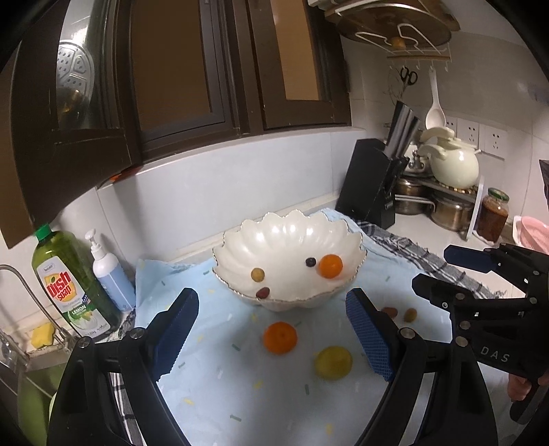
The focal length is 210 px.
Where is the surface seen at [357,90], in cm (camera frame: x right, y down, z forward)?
(29.1, -48.9, 55.8)

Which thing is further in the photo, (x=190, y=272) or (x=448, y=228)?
(x=448, y=228)

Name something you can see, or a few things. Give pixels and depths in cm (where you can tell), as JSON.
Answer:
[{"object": "light blue cloth", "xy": [219, 387], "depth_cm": 21.9}, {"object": "green dish soap bottle", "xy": [68, 285]}, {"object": "yellow-green grape", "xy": [257, 274], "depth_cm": 38.7}, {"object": "yellow fruit", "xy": [334, 363], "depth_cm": 20.8}, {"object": "blueberry", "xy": [311, 262], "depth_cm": 41.1}, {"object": "pump bottle", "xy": [108, 270], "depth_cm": 29.6}]

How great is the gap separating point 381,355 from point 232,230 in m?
0.453

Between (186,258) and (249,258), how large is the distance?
0.467 ft

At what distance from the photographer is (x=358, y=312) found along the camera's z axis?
9.4 centimetres

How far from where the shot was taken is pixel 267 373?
0.237 metres

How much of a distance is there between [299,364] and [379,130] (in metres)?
0.744

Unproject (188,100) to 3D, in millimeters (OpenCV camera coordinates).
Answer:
(-220, -352, 446)

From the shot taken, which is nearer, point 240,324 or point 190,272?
point 240,324

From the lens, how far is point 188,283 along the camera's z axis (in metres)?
0.410

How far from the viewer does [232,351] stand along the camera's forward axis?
0.271 metres

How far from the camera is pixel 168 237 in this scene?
41.4 centimetres

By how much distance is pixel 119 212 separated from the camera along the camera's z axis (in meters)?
0.335

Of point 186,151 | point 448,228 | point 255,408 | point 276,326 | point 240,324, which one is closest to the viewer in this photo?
point 255,408

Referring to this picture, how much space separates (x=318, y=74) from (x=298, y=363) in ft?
2.463

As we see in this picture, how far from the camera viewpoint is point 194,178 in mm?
399

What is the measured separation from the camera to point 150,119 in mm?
414
